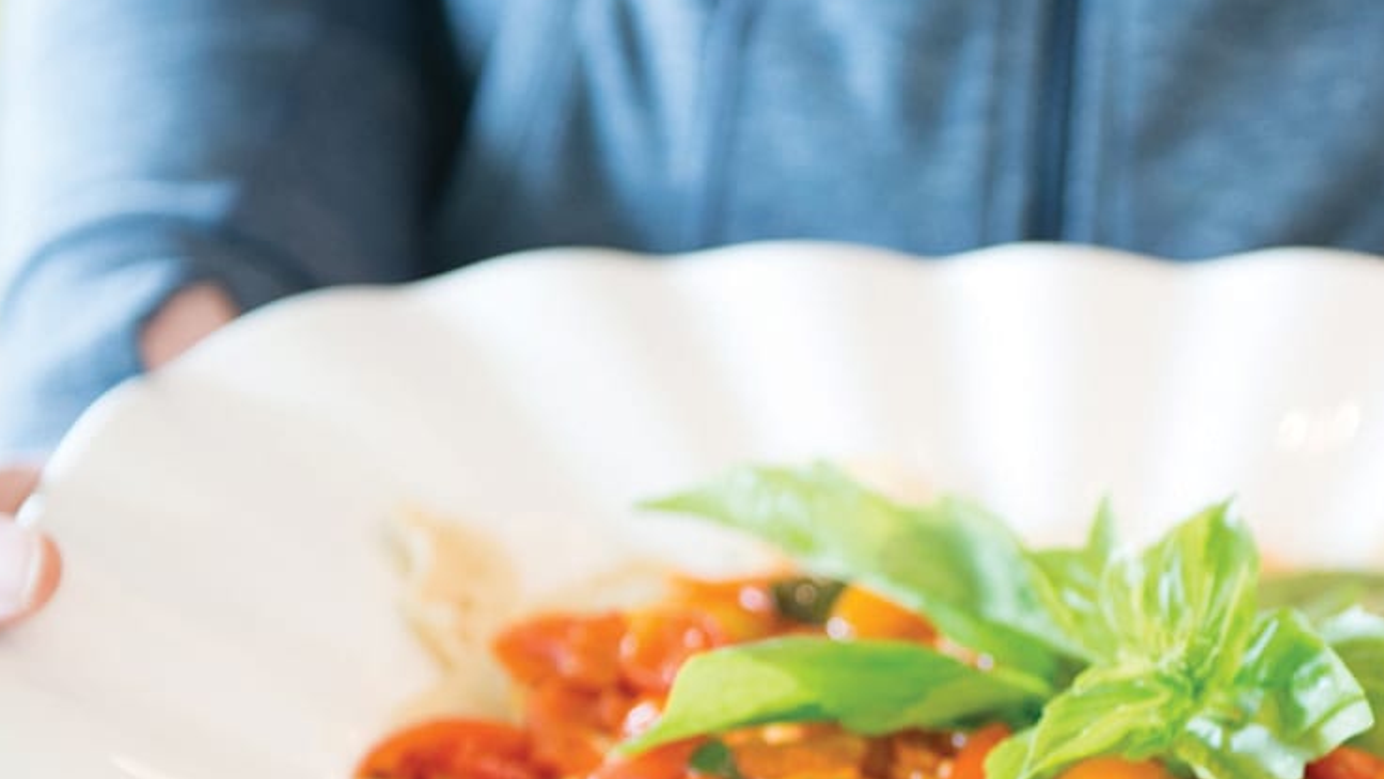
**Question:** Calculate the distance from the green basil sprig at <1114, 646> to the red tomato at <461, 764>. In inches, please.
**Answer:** Approx. 4.9 inches.

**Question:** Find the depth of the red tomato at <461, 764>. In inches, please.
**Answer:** Approx. 23.3 inches.

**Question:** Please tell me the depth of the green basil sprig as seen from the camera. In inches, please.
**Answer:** Approx. 22.5 inches.

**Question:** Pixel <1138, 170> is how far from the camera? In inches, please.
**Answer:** Approx. 27.0 inches.

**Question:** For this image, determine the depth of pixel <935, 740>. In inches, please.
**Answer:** Approx. 23.6 inches.

